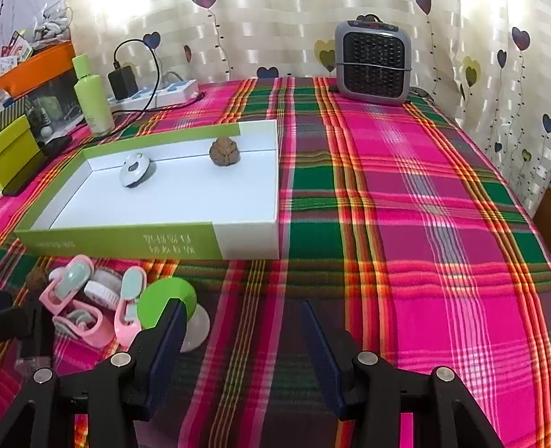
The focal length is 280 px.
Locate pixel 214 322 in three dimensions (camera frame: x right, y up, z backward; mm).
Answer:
(-35, -57, -150)

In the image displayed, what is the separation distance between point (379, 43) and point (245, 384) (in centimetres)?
42.7

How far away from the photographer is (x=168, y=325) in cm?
8.7

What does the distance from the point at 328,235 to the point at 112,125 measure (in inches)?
16.50

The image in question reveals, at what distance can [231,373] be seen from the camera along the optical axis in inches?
5.03

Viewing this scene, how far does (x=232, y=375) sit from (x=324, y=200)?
147 millimetres

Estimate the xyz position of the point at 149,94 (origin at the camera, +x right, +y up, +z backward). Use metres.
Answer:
(-0.233, 0.254, -0.448)

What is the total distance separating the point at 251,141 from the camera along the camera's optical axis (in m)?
0.28

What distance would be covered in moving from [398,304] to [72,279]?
0.20 meters

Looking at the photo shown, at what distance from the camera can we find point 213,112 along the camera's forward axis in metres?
0.39

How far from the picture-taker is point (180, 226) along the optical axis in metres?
0.16

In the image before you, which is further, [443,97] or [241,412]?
[443,97]

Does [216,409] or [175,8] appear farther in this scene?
[175,8]

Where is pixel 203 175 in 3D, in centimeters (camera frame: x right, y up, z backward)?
(-6.9, 4.8, -25.8)

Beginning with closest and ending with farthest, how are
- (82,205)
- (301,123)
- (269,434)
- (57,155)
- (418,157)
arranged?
1. (269,434)
2. (82,205)
3. (418,157)
4. (301,123)
5. (57,155)

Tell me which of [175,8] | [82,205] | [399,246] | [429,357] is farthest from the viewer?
[175,8]

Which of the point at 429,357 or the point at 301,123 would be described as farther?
the point at 301,123

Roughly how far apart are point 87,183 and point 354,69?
0.40m

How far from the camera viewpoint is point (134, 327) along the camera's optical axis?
0.417ft

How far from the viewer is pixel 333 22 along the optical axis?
1.465 ft

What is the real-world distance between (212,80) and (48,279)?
1.773ft

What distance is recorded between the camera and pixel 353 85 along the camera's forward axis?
0.37 meters

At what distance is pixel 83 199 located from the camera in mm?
251
